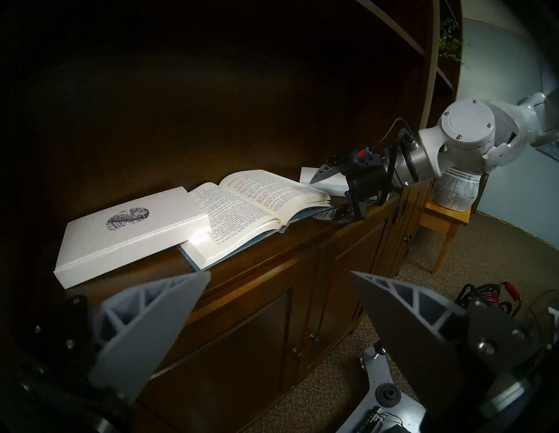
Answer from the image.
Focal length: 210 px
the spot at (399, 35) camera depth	34.8 cm
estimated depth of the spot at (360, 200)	37.6 cm
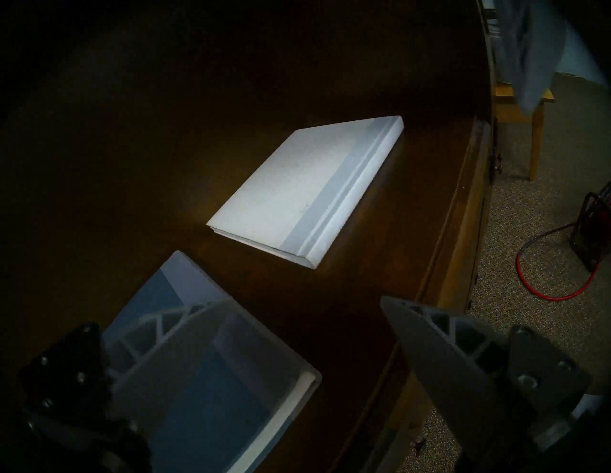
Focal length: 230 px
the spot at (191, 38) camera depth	25.2 cm
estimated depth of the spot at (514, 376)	4.1 cm
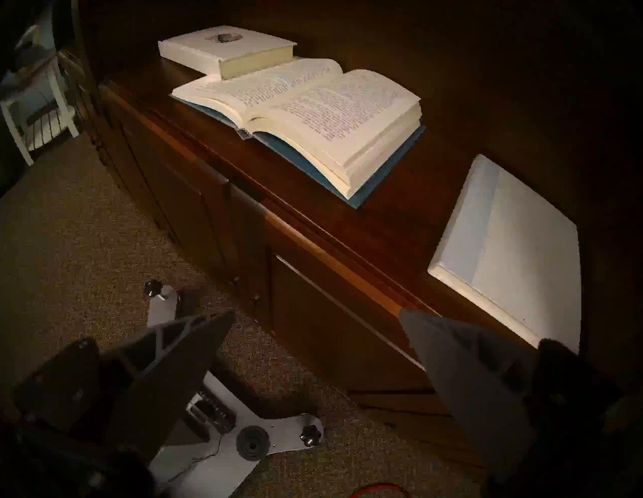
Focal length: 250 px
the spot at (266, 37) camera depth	38.9 cm
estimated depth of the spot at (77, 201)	103.8 cm
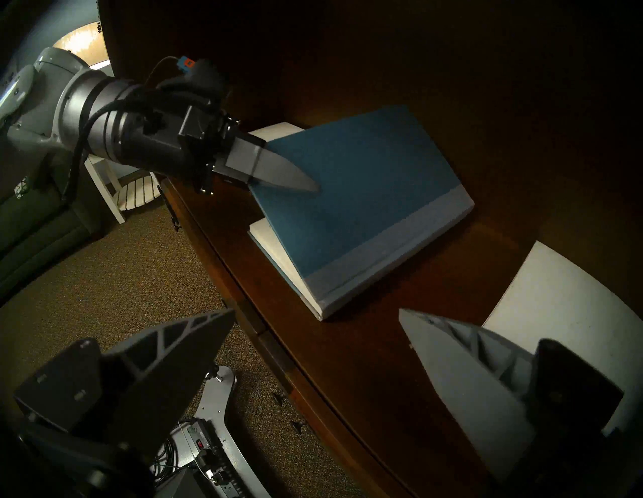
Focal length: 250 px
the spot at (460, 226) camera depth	30.1 cm
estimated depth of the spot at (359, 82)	34.3 cm
